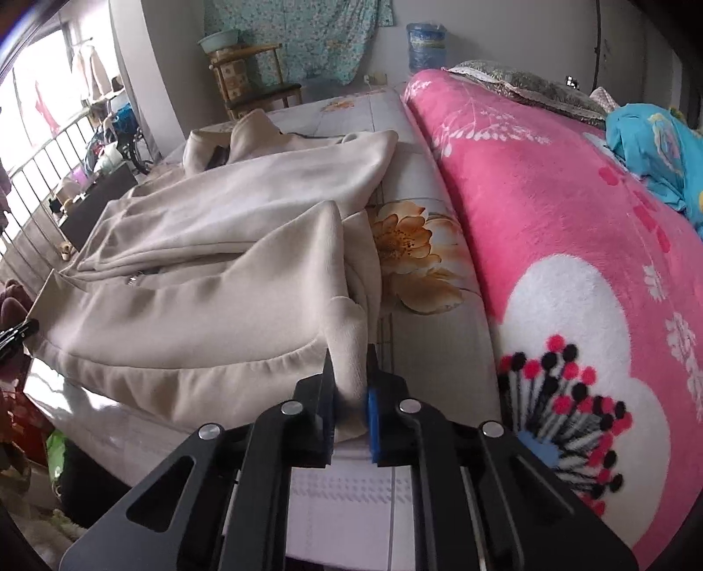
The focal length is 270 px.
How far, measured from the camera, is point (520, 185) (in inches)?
7.58

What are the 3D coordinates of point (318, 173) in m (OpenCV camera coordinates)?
(-0.029, -0.119, 0.254)

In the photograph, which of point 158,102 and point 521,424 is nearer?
point 521,424

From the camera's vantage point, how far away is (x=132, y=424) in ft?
0.433

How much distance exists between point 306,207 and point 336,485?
0.617 feet

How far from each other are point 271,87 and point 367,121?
136.9 cm

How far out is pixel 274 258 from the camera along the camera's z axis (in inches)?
6.94

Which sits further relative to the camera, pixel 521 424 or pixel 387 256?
pixel 387 256

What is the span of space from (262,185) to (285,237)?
0.119 metres

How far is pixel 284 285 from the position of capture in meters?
0.166

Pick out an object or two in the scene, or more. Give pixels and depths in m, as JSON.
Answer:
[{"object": "pink blanket", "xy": [571, 245], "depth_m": 0.142}]

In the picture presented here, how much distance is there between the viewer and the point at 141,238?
262mm

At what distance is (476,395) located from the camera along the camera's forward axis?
0.120 m

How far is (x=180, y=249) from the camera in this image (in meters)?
0.212

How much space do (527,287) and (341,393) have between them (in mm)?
132

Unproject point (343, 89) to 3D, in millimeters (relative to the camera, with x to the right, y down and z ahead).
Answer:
(-31, -1444, 1552)

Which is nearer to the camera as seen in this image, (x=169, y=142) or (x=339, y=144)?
(x=339, y=144)

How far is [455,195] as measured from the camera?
0.247 m
